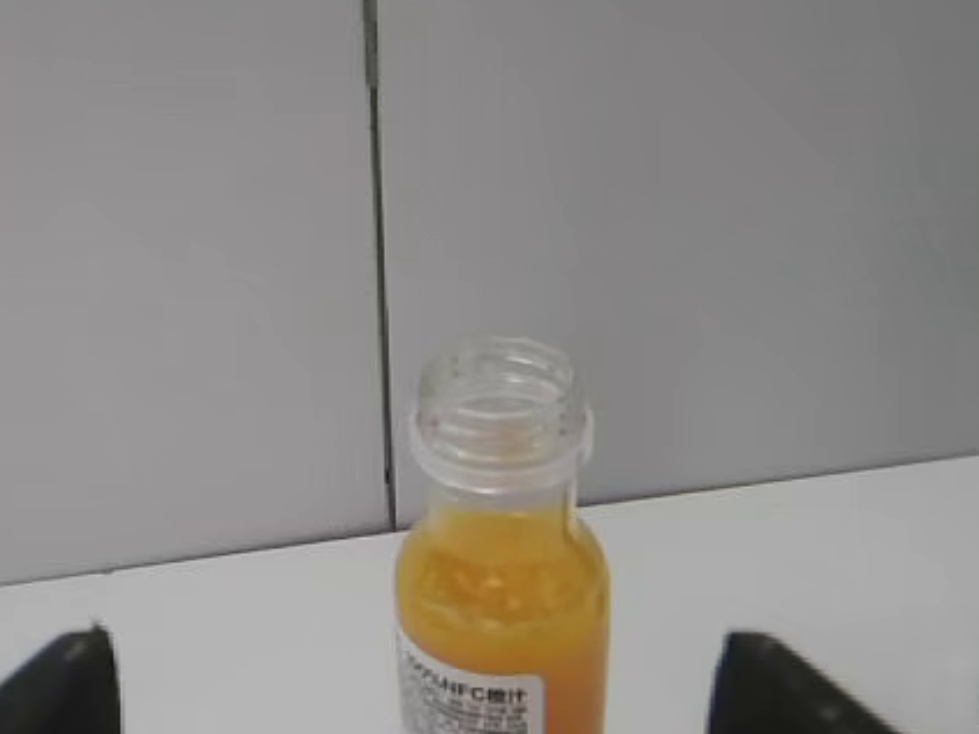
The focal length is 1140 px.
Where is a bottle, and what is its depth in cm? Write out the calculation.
Location: (501, 575)
Endpoints: (399, 662), (605, 662)
Size in pixels = 605 - 399 = 206 px
Actual size ≈ 4.8 cm
Depth = focal length × actual size / size in pixels = 1140 × 4.8 / 206 = 26.6 cm
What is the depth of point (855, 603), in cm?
43.8
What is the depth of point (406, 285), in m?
0.438
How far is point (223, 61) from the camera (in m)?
0.386
